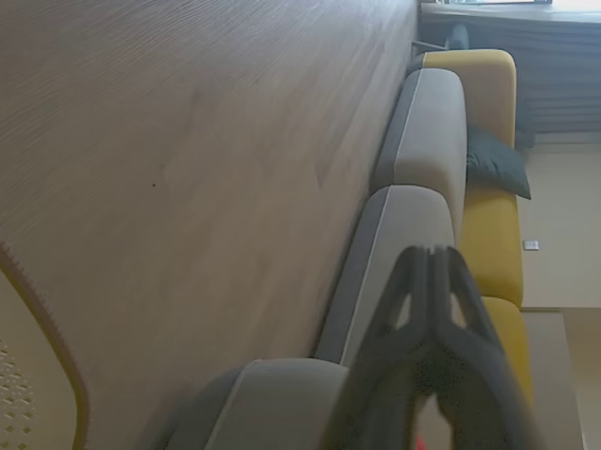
If I'm looking through this camera, how far away is the point at <597, 192>?
Answer:
3.02m
Distance between the point at <391, 24> and the point at <589, 303> please
Answer:
1.74m
What depth would a depth sensor at the camera report for the point at <391, 24>?
Answer:
2.53m
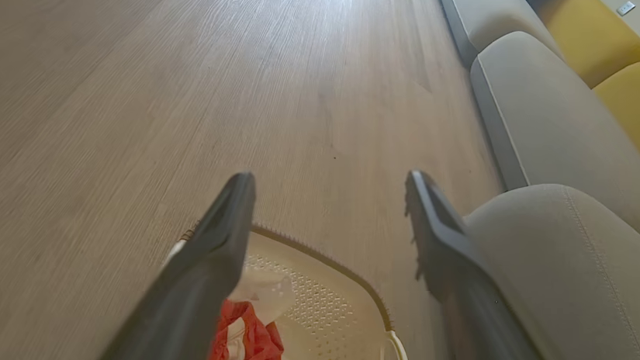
If I'm looking through this camera, how far away is the point at <67, 140>?
Answer:
0.55m
Distance between the point at <397, 111> and the point at <374, 23> please
Answer:
0.50m
What depth would a depth sensor at the camera report for the point at <402, 254>?
Answer:
0.84m
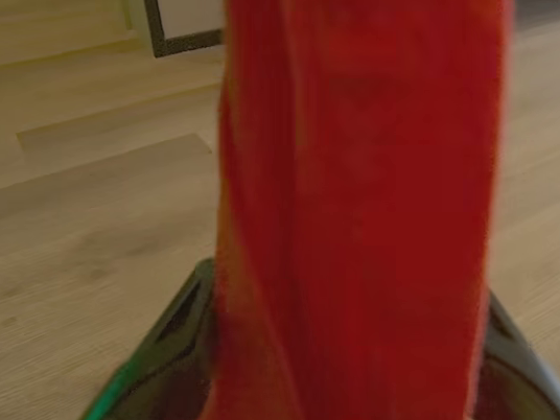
If I'm looking through this camera, how far away is the point at <73, 353>?
Answer:
0.69m
Distance between the point at <73, 353> and the point at <536, 37> please
Answer:
1.41m
What depth would a depth sensor at the camera report for the point at <60, 8>?
Answer:
1.59m
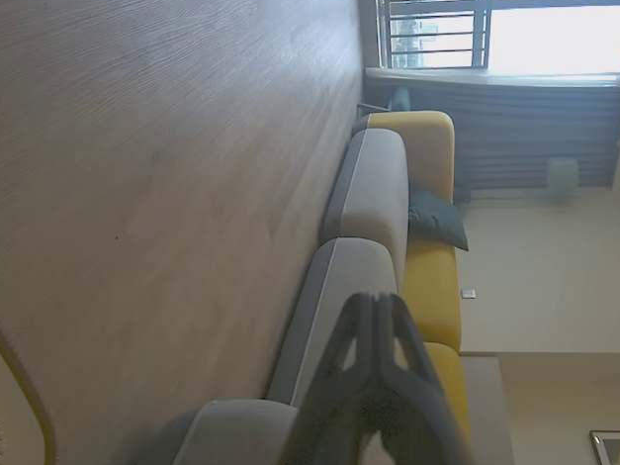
If I'm looking through this camera, how far away is the point at <131, 220>?
Answer:
0.87m
Distance between the point at <131, 220> and the point at <454, 274> please
Answer:
2.03m
What depth would a depth sensor at the camera report for the point at <545, 72>?
Answer:
3.63m
